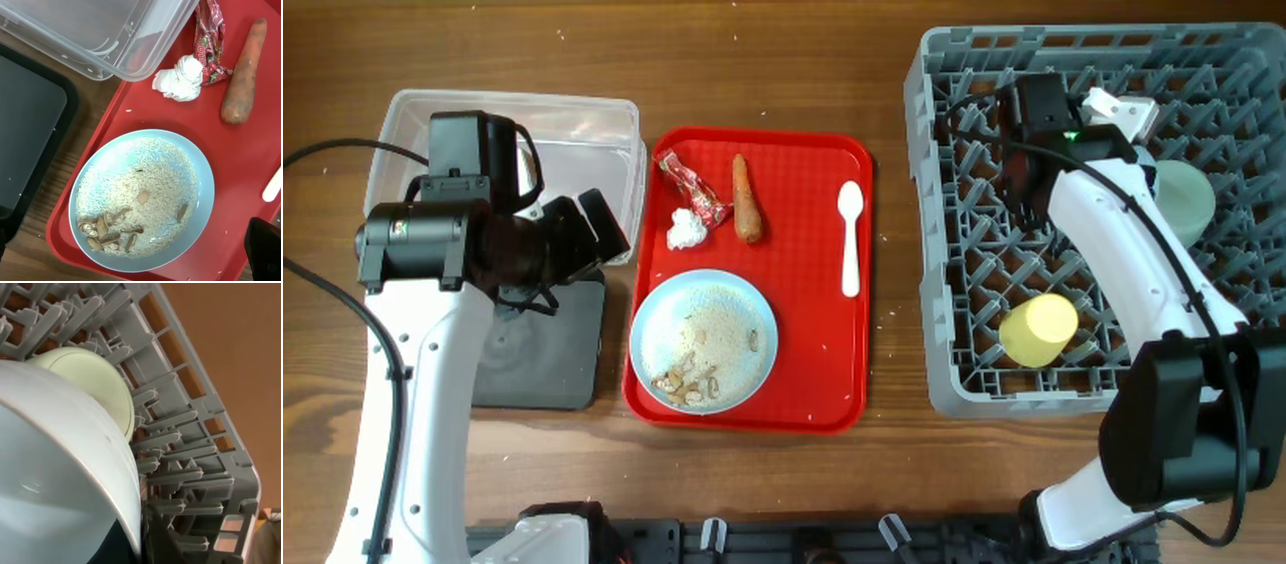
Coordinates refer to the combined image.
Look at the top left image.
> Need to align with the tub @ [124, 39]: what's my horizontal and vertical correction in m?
The offset is 0.000 m to the right and 0.051 m up.
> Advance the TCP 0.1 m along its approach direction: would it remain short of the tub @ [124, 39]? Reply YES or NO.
YES
